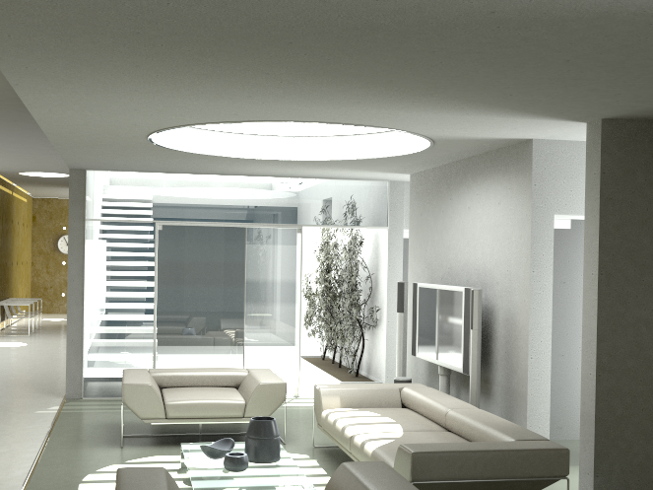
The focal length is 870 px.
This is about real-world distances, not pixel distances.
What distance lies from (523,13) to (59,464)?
17.1 feet

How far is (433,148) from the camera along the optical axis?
7.84 m

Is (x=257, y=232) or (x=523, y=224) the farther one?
(x=257, y=232)

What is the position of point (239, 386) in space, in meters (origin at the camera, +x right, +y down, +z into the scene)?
(-0.85, 1.39, 8.52)

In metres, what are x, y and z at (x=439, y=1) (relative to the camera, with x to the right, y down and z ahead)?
(0.44, -0.94, 3.43)

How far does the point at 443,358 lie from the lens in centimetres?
836

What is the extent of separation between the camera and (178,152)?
8403mm

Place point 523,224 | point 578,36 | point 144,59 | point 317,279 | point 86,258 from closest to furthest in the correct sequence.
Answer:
point 578,36 < point 144,59 < point 523,224 < point 86,258 < point 317,279

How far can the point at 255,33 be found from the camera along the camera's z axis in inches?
155

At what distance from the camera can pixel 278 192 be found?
1071cm

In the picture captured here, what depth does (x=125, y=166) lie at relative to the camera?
977cm

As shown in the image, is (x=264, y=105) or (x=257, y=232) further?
(x=257, y=232)

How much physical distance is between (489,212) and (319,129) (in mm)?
1886

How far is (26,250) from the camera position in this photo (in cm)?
2314

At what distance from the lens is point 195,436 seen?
8180mm

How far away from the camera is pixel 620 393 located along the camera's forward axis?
6.14 metres

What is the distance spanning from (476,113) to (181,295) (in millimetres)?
5401

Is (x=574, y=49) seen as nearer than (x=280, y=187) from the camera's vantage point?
Yes

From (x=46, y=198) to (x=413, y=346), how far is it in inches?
702

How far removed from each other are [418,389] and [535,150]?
2.24 metres

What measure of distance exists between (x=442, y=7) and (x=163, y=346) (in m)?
7.56

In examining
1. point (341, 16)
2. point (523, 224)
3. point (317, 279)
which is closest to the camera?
point (341, 16)

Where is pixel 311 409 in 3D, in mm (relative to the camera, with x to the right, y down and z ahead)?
(-167, 1855, 9802)
